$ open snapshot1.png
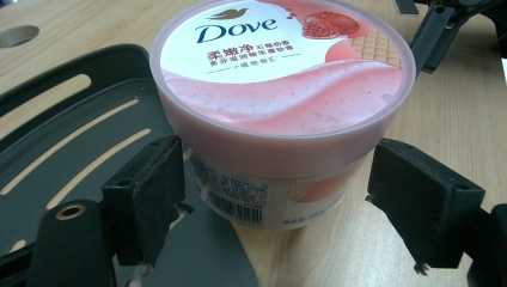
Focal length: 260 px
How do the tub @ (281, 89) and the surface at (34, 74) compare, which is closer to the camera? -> The tub @ (281, 89).
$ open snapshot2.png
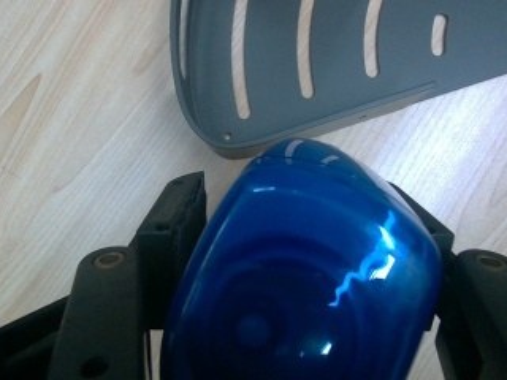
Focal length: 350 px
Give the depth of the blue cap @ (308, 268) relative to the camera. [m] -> Roughly 0.063 metres.
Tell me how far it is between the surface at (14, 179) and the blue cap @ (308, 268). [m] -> Roughly 0.224 metres.
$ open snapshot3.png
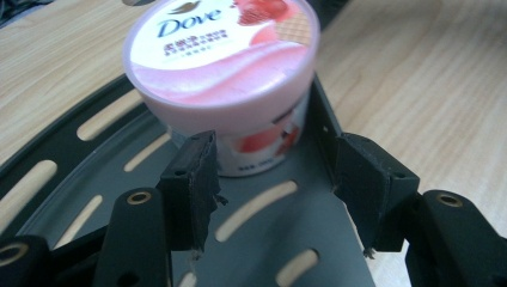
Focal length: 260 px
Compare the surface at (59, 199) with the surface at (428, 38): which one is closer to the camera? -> The surface at (59, 199).
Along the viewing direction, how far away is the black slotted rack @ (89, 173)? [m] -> Roughly 0.174 metres.
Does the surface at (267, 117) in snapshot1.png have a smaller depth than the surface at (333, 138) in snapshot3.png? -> Yes.
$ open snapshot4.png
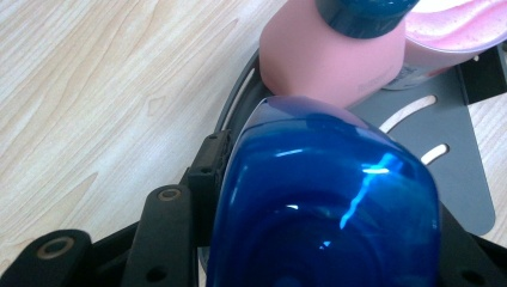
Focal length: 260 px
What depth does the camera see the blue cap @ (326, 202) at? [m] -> Roughly 0.062 metres.
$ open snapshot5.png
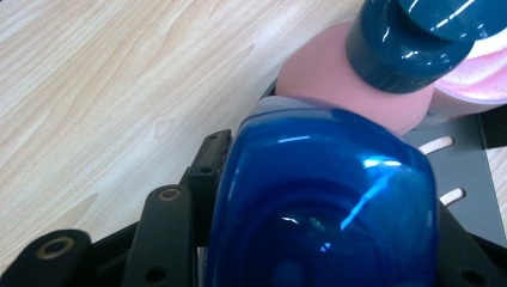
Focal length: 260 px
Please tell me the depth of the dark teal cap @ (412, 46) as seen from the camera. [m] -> Roughly 0.079 metres.
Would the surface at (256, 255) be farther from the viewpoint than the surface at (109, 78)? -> No.
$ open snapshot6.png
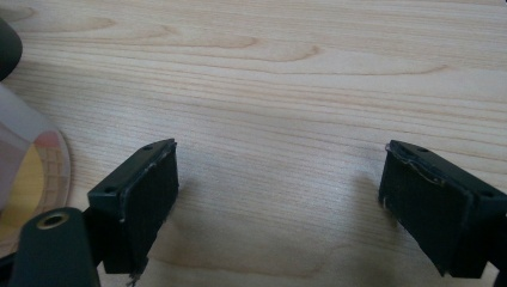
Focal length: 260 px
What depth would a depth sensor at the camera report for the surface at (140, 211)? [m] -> Roughly 0.065 metres.
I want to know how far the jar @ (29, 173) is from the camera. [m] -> Roughly 0.081 metres.
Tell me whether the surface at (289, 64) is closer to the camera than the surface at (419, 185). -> No.
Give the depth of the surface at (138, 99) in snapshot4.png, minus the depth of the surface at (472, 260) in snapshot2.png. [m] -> 0.149 metres.
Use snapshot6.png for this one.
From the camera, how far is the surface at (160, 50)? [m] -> Roughly 0.139 metres.
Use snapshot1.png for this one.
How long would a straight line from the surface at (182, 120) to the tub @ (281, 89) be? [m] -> Roughly 0.030 metres.
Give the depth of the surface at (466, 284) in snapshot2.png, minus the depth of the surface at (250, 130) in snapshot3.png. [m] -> -0.052 metres.
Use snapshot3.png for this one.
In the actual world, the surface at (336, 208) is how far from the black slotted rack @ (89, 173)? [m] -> Roughly 0.161 metres.
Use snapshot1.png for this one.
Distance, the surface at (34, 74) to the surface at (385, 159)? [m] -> Roughly 0.329 metres.
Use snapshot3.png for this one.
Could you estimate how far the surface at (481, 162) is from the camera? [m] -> Roughly 0.155 metres.
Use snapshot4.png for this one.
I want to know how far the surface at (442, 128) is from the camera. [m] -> Roughly 0.209 metres.
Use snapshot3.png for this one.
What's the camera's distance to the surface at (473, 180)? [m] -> Roughly 0.150 metres.
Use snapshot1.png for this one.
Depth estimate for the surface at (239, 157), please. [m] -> Roughly 0.073 metres.
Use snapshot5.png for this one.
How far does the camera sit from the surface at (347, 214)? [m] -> Roughly 0.061 metres.
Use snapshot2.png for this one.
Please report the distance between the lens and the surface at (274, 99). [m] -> Roughly 0.212 metres.
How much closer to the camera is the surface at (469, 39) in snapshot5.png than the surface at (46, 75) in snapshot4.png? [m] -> 0.153 metres.
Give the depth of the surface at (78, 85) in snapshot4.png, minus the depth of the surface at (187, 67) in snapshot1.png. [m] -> 0.143 metres.
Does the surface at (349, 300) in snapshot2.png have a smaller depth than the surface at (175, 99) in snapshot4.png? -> Yes.
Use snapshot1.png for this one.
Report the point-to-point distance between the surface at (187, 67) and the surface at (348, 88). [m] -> Roughly 0.049 metres.
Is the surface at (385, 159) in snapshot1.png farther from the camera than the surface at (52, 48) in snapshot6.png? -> No.
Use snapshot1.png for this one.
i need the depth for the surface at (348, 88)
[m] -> Roughly 0.076 metres.
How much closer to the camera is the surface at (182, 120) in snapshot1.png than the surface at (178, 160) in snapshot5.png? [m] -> 0.133 metres.
